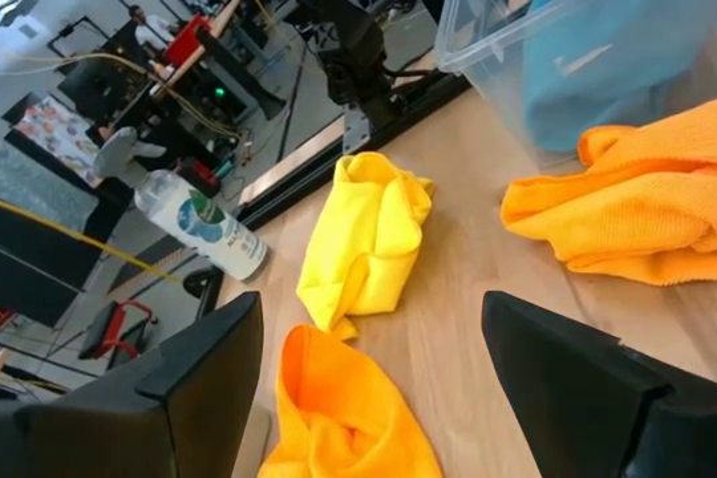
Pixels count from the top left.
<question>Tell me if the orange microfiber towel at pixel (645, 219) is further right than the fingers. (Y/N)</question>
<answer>Y</answer>
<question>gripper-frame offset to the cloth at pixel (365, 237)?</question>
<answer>right: 0.020m, down: 0.090m, forward: 0.323m</answer>
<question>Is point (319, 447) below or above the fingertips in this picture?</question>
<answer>below</answer>
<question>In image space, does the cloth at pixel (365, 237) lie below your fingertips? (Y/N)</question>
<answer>N</answer>
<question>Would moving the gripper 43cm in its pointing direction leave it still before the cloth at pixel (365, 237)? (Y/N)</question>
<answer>N</answer>
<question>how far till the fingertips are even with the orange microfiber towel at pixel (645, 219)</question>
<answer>0.145m</answer>
